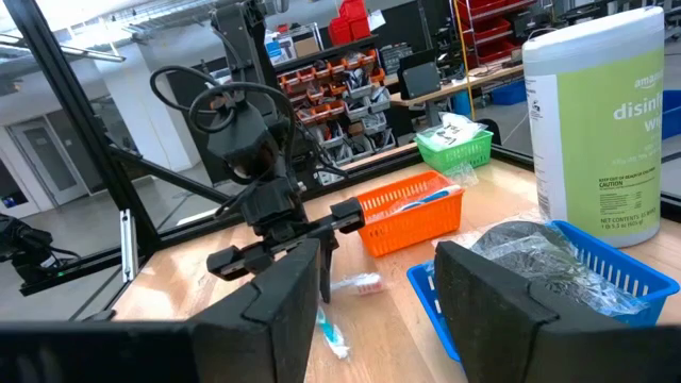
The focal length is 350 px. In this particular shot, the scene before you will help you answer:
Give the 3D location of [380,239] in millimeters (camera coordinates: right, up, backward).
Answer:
(49, -59, -447)

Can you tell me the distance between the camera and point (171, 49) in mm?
4397

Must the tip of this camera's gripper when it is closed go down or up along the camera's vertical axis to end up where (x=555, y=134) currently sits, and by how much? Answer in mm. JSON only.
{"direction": "up", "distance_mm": 75}

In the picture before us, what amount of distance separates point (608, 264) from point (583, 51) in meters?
0.17

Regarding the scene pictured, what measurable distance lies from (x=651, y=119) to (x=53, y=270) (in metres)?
1.02

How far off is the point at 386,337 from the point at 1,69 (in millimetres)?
5622

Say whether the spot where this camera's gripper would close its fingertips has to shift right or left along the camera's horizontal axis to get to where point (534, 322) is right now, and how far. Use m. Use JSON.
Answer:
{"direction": "right", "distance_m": 0.022}

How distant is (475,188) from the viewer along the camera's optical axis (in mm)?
575

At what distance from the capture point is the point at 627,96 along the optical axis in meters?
0.29

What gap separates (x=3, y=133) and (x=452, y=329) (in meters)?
5.65

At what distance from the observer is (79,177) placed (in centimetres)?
443.5

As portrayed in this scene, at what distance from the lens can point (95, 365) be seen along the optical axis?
0.04 metres

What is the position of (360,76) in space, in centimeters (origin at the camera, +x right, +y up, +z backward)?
(12.0, 78.4, -229.0)

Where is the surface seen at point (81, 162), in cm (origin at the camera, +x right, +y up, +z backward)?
(-337.3, 41.1, -441.5)

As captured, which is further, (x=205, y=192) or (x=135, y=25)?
(x=135, y=25)

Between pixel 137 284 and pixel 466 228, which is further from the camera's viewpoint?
pixel 137 284

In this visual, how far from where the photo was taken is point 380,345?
315mm

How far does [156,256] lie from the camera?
2.323 feet

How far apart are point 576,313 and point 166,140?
5.22 m

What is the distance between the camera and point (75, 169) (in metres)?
4.39

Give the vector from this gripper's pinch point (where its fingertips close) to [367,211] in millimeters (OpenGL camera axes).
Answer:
(29, -8, -428)

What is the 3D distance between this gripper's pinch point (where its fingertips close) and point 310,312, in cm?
3.1

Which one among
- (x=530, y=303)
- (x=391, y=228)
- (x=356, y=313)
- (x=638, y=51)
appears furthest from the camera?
(x=391, y=228)

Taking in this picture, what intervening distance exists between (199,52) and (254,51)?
4.62 metres

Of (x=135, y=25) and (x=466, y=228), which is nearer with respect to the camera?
(x=466, y=228)

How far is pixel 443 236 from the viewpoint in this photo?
1.516 feet

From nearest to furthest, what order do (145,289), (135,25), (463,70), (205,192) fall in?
(145,289) < (205,192) < (463,70) < (135,25)
